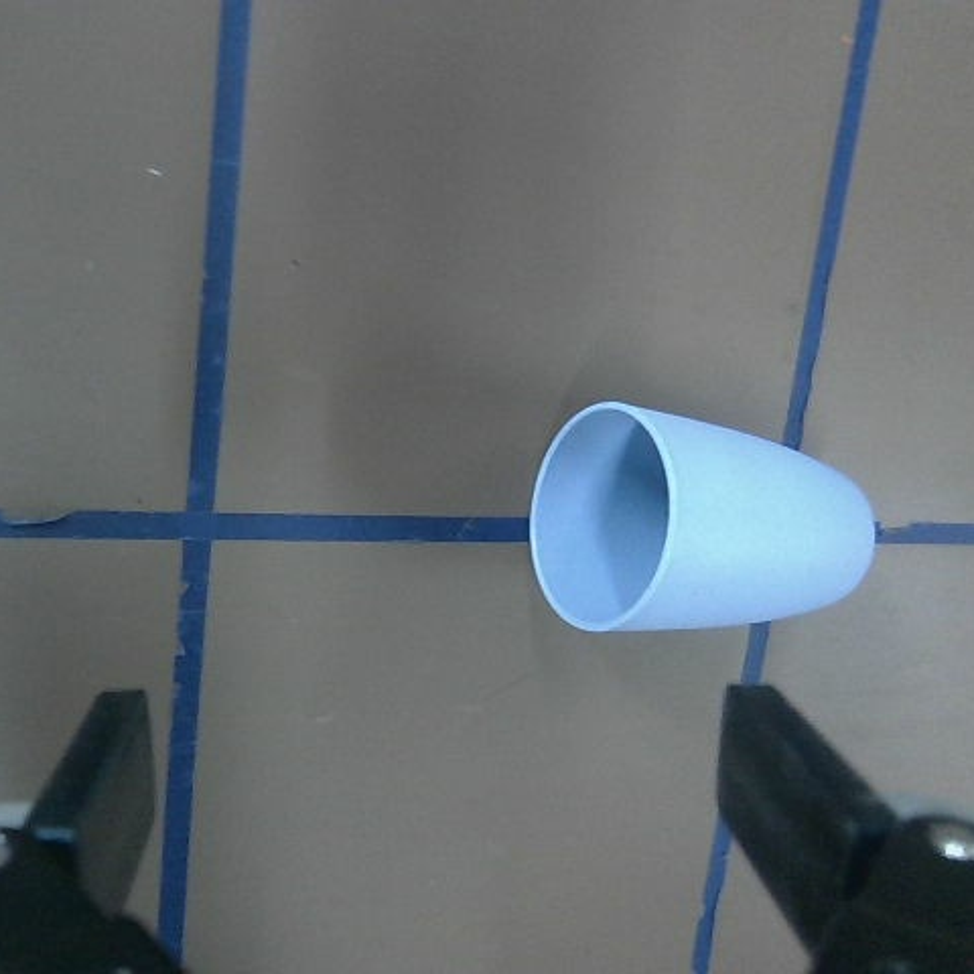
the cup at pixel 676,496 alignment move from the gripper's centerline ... right: 80 millimeters and up: 8 millimeters
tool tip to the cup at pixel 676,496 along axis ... 135 millimeters
